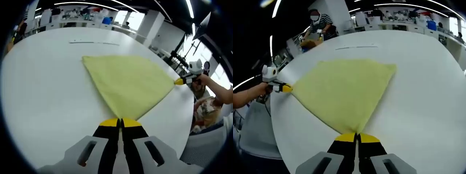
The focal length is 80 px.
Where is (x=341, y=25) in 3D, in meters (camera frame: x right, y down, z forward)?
(-0.301, -2.118, 2.315)

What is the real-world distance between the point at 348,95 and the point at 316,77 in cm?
18.4

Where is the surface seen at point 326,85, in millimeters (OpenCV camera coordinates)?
(-63, -5, 224)

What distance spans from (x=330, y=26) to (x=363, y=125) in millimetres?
1722

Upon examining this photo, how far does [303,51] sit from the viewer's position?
1.205m

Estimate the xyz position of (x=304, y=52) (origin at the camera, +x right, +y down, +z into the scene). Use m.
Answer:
(-0.768, -0.604, 1.200)

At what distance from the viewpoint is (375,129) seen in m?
0.108

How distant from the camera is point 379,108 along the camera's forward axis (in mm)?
134

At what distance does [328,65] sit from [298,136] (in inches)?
10.87

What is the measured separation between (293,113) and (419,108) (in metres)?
0.302

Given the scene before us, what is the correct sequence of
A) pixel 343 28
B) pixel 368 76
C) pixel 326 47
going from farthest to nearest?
1. pixel 343 28
2. pixel 326 47
3. pixel 368 76

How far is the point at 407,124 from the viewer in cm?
9.1

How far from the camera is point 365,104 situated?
14.0 centimetres

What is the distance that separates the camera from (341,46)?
54.3cm

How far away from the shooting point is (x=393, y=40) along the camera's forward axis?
0.376 meters

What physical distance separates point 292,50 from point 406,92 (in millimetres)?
6244

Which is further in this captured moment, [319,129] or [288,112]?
[288,112]

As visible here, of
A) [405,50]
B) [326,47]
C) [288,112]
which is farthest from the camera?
[326,47]

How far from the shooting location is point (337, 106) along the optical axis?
159mm

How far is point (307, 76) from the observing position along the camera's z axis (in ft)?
1.138

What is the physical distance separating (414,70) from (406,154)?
7.95 inches

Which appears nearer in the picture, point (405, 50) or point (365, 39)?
point (405, 50)

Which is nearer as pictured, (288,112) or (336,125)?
(336,125)
